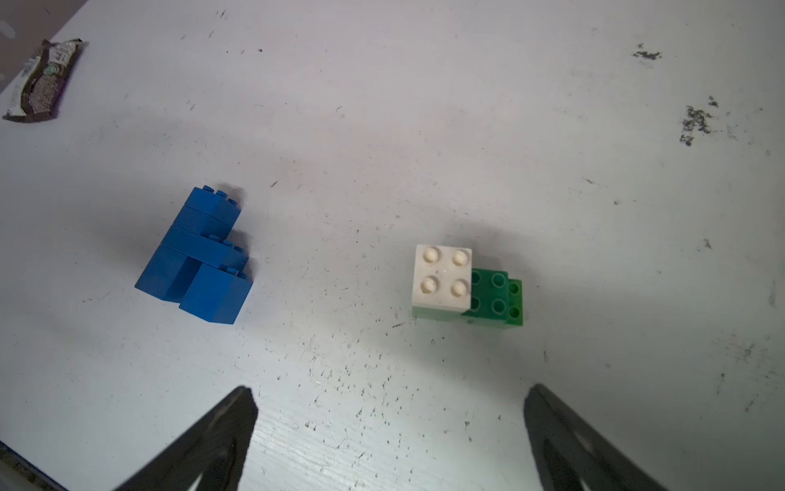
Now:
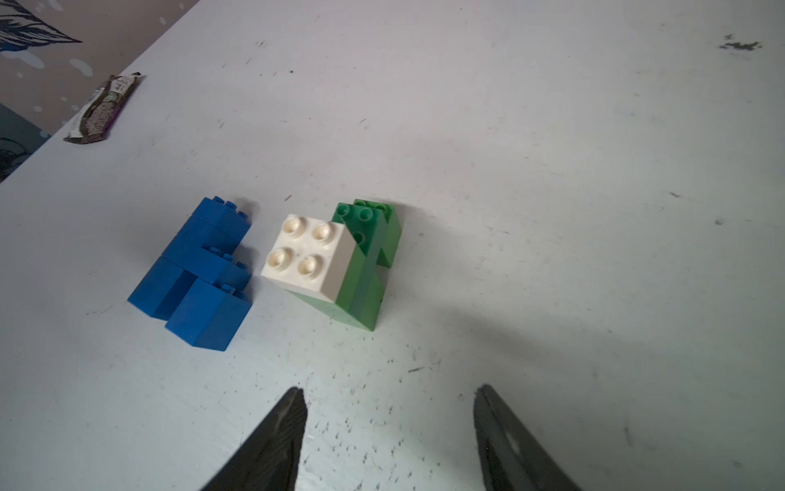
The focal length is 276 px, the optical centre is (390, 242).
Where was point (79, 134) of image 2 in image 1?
[21, 112]
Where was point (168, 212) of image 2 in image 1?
[150, 200]
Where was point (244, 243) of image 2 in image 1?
[236, 228]
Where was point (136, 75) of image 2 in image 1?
[77, 42]
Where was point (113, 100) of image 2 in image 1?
[55, 72]
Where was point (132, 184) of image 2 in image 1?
[101, 170]
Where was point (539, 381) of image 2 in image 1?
[488, 325]
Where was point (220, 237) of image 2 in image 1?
[216, 225]
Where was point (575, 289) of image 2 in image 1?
[515, 256]
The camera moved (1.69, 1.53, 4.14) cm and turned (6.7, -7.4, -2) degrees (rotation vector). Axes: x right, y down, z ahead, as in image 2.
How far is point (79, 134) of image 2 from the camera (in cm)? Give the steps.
Same point in image 1: (21, 112)
Lens distortion: small, but non-square pixels can throw off triangulation
Depth ≈ 37.5 cm
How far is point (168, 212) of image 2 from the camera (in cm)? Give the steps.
Same point in image 1: (150, 200)
Lens distortion: small
Corrected for the turn = (150, 200) rotated by (-6.7, 7.4, 2) degrees = (210, 228)
Parallax in x = 210 - 168 = 42 px
Pixels from centre = 210 - 390 = -180 px
Depth = (focal length * move right - pixels from centre * move ahead) / parallax = (276 * 1.69 - (-180) * 4.14) / 42 = (466.44 - (-745.2)) / 42 = 1211.64 / 42 = 28.8 cm
